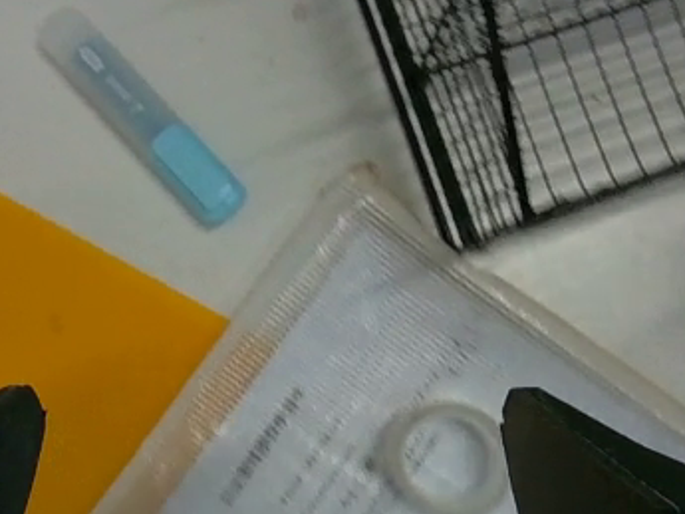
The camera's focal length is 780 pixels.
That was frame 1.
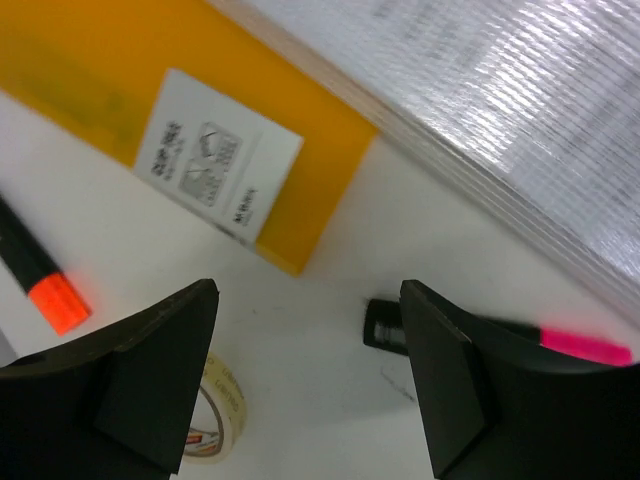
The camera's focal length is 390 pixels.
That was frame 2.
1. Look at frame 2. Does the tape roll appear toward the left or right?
left
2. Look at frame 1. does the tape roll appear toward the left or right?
right
